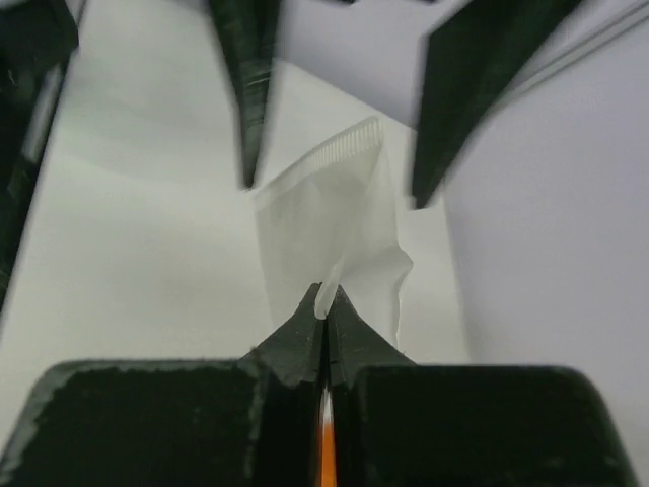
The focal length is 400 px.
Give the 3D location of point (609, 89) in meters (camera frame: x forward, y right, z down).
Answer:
(0.670, 0.481, -0.267)

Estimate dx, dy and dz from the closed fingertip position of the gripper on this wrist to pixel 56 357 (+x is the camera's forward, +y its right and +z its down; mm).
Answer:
(209, -248, 85)

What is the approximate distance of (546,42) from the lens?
12.8 cm

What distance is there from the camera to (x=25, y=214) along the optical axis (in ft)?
1.243

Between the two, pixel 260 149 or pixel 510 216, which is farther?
pixel 510 216

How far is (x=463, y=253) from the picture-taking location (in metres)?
0.835

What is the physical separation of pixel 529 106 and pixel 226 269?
678 millimetres

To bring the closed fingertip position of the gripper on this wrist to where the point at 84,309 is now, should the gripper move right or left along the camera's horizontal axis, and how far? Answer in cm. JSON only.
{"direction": "left", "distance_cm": 23.8}

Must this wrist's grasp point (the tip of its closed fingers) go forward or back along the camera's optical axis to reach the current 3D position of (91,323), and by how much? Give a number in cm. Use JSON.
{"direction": "forward", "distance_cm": 23.5}

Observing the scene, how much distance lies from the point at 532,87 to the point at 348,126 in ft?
1.275

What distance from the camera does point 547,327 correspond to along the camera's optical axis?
670 mm

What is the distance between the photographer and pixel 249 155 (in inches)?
5.34

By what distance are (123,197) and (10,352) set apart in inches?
7.24

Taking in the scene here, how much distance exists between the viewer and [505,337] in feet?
2.375

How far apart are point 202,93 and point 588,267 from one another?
0.656 meters

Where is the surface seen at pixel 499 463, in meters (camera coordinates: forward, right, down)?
(0.029, 0.012, 0.016)

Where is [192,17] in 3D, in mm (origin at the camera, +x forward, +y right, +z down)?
(581, -203, -338)

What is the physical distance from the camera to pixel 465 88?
0.471 feet

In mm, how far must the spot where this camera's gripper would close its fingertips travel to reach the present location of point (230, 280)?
364

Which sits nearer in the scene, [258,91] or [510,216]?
[258,91]

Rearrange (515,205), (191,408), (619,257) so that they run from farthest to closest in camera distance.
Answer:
(515,205) > (619,257) > (191,408)

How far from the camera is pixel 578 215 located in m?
0.668

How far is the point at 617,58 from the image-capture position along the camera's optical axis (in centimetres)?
67.2

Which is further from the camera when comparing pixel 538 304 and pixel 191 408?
pixel 538 304

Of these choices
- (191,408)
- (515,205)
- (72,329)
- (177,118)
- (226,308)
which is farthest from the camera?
(515,205)

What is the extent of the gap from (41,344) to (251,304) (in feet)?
0.720

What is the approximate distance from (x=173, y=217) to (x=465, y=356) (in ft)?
1.891
